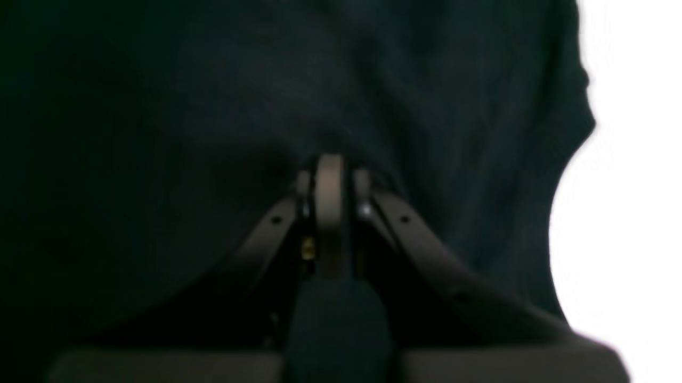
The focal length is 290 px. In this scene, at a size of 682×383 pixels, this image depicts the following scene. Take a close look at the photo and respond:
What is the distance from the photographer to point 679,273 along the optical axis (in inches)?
8.94

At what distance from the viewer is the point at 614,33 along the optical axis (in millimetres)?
219
